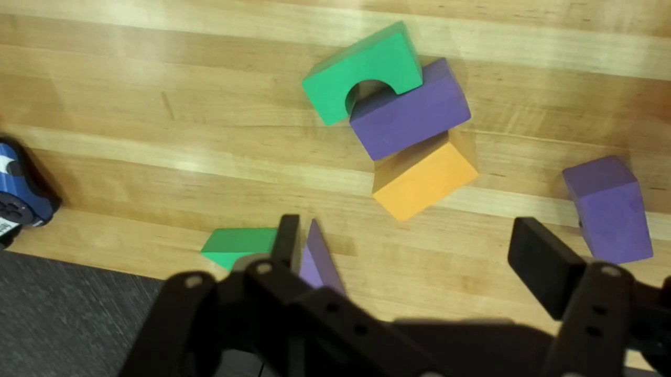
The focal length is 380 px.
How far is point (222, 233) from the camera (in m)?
0.401
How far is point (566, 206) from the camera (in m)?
0.324
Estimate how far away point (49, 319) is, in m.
2.612
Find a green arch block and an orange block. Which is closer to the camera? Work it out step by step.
Green arch block: pixel (362, 70), depth ≈ 25.3 cm
Orange block: pixel (427, 180), depth ≈ 28.8 cm
Depths: 25.3 < 28.8
Closer: green arch block
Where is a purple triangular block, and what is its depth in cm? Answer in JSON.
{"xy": [319, 262], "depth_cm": 37.1}
